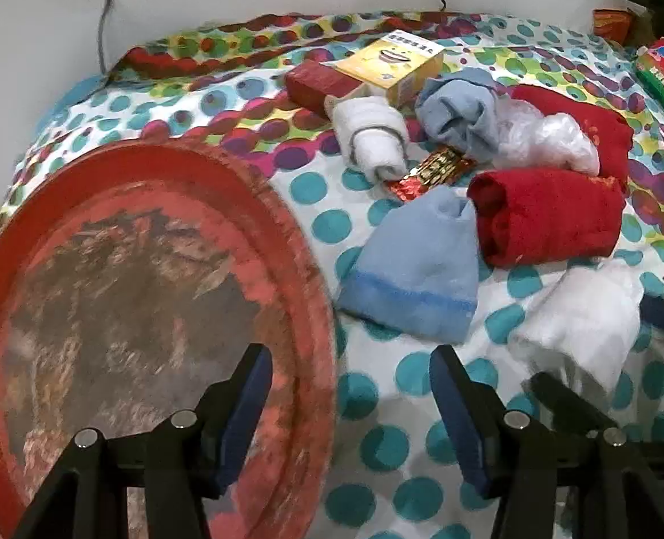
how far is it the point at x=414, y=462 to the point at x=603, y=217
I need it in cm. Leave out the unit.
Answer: 16.5
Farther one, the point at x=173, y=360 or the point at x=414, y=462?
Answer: point at x=173, y=360
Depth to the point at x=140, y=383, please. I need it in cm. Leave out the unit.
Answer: 18.0
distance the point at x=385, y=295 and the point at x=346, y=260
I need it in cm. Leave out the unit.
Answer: 4.3
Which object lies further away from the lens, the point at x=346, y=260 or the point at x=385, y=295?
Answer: point at x=346, y=260
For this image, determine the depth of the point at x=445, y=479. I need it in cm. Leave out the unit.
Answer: 14.4
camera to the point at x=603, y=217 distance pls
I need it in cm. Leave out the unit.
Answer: 15.0
